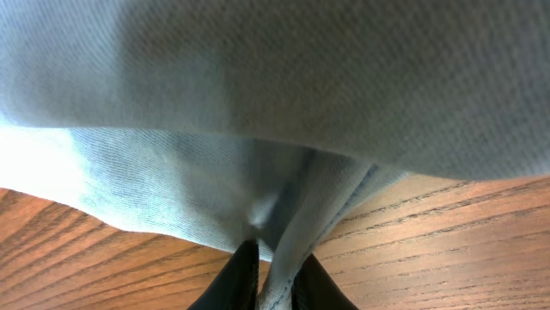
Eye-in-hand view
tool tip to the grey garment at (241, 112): 6.3 centimeters.
